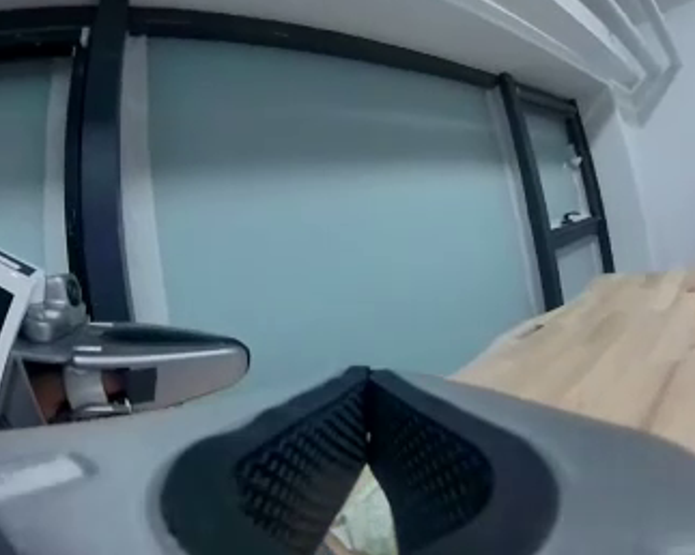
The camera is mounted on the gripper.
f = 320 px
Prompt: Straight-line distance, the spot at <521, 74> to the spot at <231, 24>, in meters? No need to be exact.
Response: 1.46 meters

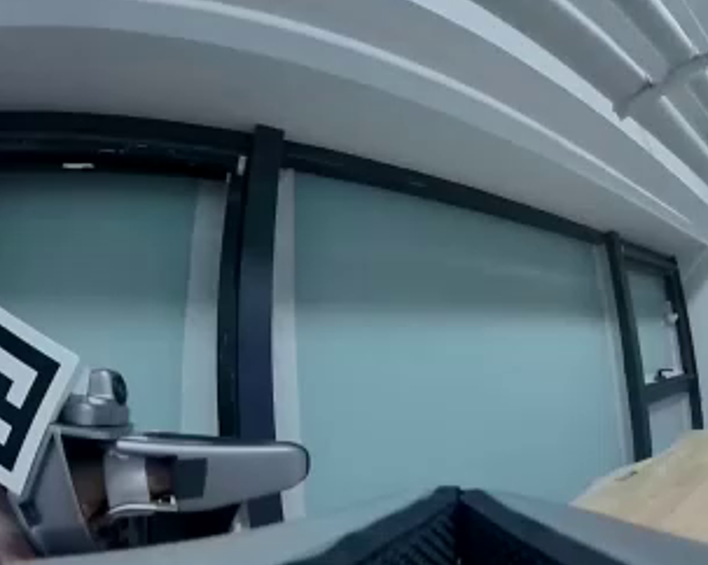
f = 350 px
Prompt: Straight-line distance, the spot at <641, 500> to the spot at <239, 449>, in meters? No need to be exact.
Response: 0.92 meters

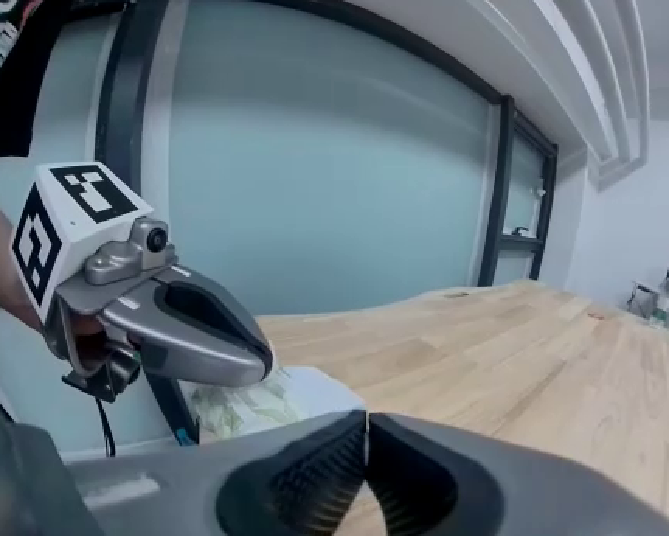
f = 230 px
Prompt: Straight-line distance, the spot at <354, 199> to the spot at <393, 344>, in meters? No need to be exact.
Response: 0.66 meters

